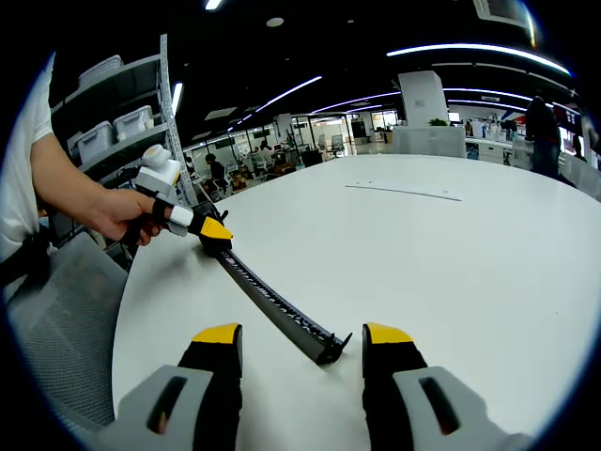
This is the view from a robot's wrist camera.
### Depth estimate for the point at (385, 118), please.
In this image, the depth of the point at (385, 118) is roughly 476.2cm.

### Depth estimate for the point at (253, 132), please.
In this image, the depth of the point at (253, 132) is roughly 516.2cm.

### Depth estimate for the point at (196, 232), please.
In this image, the depth of the point at (196, 232) is roughly 25.9cm.

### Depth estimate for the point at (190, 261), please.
In this image, the depth of the point at (190, 261) is roughly 30.5cm.

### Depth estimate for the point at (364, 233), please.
In this image, the depth of the point at (364, 233) is roughly 26.5cm.

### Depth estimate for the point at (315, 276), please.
In this image, the depth of the point at (315, 276) is roughly 20.8cm.

